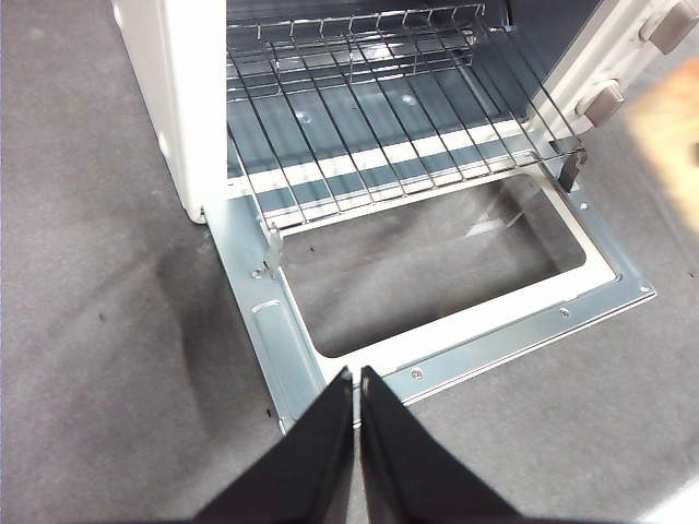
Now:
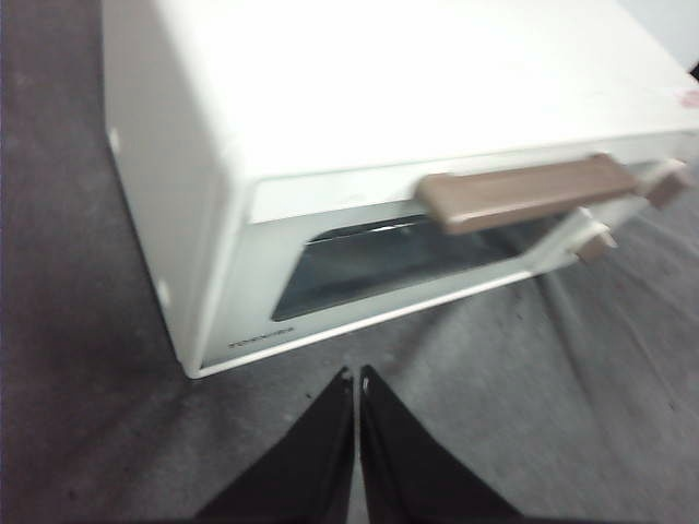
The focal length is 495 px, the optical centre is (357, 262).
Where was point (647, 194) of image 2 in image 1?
[653, 36]
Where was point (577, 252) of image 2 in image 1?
[586, 112]
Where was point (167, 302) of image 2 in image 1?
[167, 153]
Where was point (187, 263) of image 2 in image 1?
[167, 95]
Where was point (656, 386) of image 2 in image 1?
[673, 251]
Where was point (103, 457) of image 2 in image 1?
[128, 290]
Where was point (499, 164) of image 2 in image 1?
out of view
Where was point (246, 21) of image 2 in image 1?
out of view
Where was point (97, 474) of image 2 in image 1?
[124, 302]
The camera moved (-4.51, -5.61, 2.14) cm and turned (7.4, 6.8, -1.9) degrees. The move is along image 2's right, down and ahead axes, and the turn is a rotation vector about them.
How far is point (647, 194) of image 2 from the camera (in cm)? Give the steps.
Same point in image 1: (653, 36)
Lens distortion: small
Corrected for the turn = (653, 36) rotated by (-7.4, -6.8, 1.9) degrees = (573, 128)
Parallax in x = 573 − 647 = -74 px
Pixels from centre = 573 − 357 = 216 px
Depth = (focal length × move right − pixels from centre × move ahead) ÷ parallax = (495 × (-4.51) − 216 × 2.14) ÷ (-74) = (-2232.45 − 462.24) ÷ (-74) = -2694.69 ÷ (-74) = 36.4 cm
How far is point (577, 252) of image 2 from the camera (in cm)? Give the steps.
Same point in image 1: (586, 112)
Lens distortion: small
Corrected for the turn = (586, 112) rotated by (-7.4, -6.8, 1.9) degrees = (516, 191)
Parallax in x = 516 − 577 = -61 px
Pixels from centre = 516 − 357 = 159 px
Depth = (focal length × move right − pixels from centre × move ahead) ÷ parallax = (495 × (-4.51) − 159 × 2.14) ÷ (-61) = (-2232.45 − 340.26) ÷ (-61) = -2572.71 ÷ (-61) = 42.2 cm
